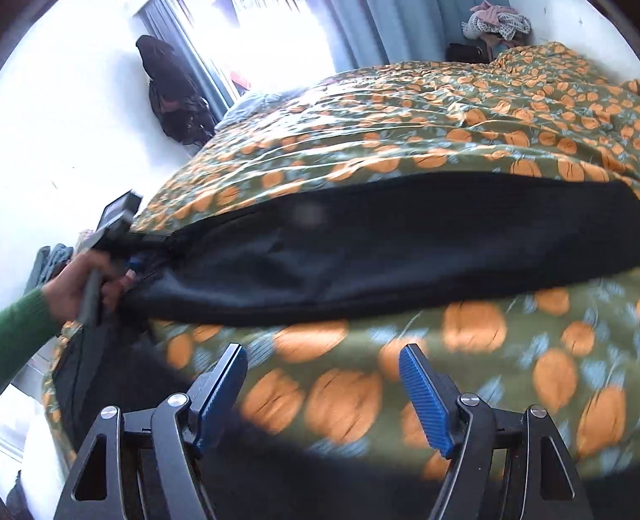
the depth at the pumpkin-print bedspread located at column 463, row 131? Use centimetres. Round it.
32
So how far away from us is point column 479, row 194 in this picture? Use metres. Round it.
0.20
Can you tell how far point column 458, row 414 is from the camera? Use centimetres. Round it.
6
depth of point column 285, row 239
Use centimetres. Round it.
25
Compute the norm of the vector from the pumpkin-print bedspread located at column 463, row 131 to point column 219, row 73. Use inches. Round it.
111
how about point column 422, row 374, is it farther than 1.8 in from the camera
yes
